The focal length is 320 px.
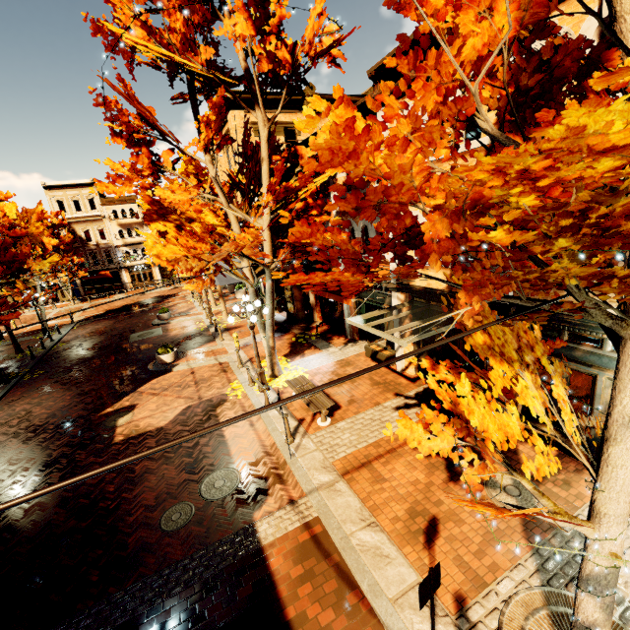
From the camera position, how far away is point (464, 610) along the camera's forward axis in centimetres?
468

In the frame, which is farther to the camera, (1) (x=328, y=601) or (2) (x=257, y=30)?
(2) (x=257, y=30)

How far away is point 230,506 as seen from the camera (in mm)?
7203

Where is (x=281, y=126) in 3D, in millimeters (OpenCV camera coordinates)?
(-2278, -12642, 21125)

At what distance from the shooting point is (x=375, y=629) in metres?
4.72

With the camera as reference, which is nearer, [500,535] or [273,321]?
[500,535]

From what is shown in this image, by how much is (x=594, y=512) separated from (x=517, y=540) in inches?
119

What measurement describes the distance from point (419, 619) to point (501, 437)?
13.0ft

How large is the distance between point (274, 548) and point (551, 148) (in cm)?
731

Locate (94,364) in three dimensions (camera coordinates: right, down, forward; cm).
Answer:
(-1227, 276, 1748)

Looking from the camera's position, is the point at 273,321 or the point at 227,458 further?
the point at 273,321

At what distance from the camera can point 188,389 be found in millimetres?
13086

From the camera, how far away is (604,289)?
2275mm

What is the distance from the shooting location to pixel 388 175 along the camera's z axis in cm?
177

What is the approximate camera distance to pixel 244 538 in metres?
6.39

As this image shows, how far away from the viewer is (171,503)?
7.52m

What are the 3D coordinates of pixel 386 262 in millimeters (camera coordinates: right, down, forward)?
(647, -478, 2857)

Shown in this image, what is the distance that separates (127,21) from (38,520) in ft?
42.2

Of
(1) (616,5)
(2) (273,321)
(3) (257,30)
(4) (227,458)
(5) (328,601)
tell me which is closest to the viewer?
(1) (616,5)

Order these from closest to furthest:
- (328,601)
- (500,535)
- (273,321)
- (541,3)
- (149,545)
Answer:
(541,3) < (328,601) < (500,535) < (149,545) < (273,321)

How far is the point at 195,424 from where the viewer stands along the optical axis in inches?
415

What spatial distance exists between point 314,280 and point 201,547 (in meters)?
6.64

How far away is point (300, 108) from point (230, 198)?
816 centimetres
